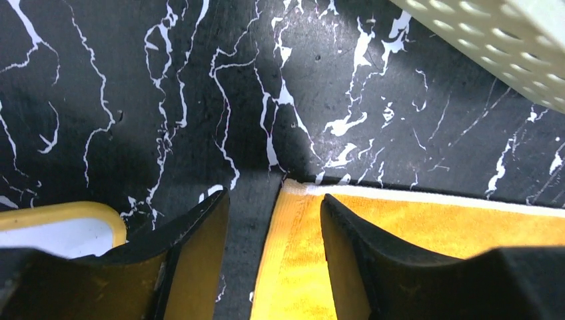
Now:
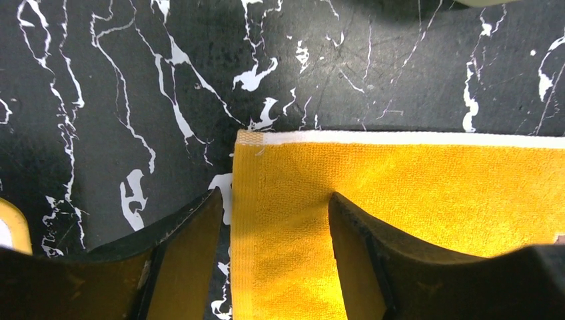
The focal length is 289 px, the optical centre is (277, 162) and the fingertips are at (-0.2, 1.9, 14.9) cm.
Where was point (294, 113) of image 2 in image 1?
[366, 158]
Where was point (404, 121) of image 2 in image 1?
[446, 175]
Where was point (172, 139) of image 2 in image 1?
[258, 165]
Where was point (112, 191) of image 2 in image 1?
[191, 200]
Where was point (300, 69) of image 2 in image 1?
[383, 124]
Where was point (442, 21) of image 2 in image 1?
[504, 105]
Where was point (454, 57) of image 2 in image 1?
[501, 133]
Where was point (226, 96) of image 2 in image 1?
[316, 137]
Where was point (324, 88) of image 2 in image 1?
[396, 142]
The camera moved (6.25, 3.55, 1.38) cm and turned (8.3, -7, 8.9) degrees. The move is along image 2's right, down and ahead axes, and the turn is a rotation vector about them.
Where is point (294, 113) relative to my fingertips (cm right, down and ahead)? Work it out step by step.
Same point in image 1: (366, 158)
Lens distortion: small
Corrected for the turn = (366, 158) rotated by (-8.3, 7, -8.9) degrees = (408, 183)
Disparity in x = 408 - 294 = 114 px
Pixels from centre = 408 - 277 = 131 px
Depth = (focal length × move right - pixels from centre × move ahead) / disparity = (289 × 6.25 - 131 × 1.38) / 114 = (1806.25 - 180.78) / 114 = 1625.47 / 114 = 14.3 cm
Right of the camera = (x - centre x) × depth / focal length = (294 - 277) × 14.3 / 289 = 0.8 cm
Down from the camera = (y - centre y) × depth / focal length = (113 - 162) × 14.3 / 289 = -2.4 cm
From the fingertips = (right, down, depth) - fingertips = (0.8, -2.4, 14.3) - (-0.2, 1.9, 14.9) = (1.0, -4.3, -0.6) cm
Between the fingers? no
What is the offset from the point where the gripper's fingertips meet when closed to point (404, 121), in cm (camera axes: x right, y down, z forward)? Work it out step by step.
Same point in image 1: (446, 175)
Lens distortion: small
Corrected for the turn = (446, 175) rotated by (-8.3, 7, -8.9) degrees = (503, 188)
Disparity in x = 503 - 404 = 99 px
Pixels from centre = 503 - 277 = 226 px
Depth = (focal length × move right - pixels from centre × move ahead) / disparity = (289 × 6.25 - 226 × 1.38) / 99 = (1806.25 - 311.88) / 99 = 1494.37 / 99 = 15.1 cm
Right of the camera = (x - centre x) × depth / focal length = (404 - 277) × 15.1 / 289 = 6.6 cm
Down from the camera = (y - centre y) × depth / focal length = (121 - 162) × 15.1 / 289 = -2.1 cm
From the fingertips = (right, down, depth) - fingertips = (6.6, -2.1, 15.1) - (-0.2, 1.9, 14.9) = (6.8, -4.0, 0.2) cm
Between the fingers? no
